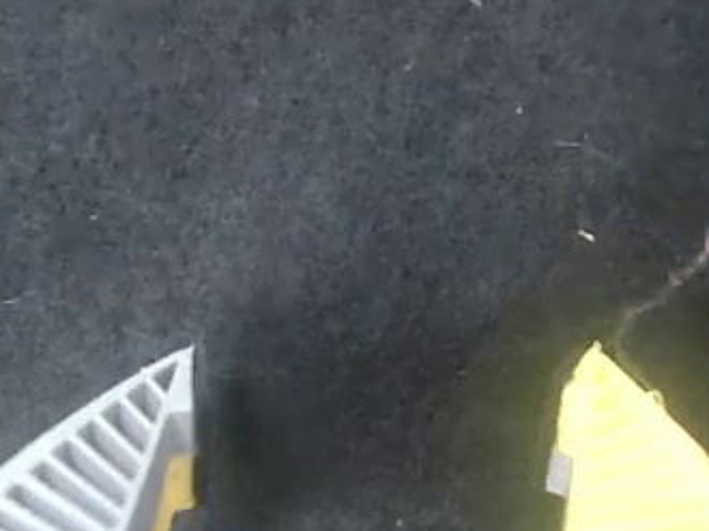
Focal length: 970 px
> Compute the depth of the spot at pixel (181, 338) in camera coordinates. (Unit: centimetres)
12.5 cm
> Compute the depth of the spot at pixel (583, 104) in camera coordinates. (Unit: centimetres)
12.5 cm
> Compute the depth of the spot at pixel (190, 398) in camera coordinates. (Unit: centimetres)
10.8 cm
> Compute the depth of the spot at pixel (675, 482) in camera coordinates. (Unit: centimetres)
10.1 cm
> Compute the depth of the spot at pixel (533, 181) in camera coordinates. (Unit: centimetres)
12.5 cm
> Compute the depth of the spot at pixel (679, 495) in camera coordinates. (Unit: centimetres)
10.0 cm
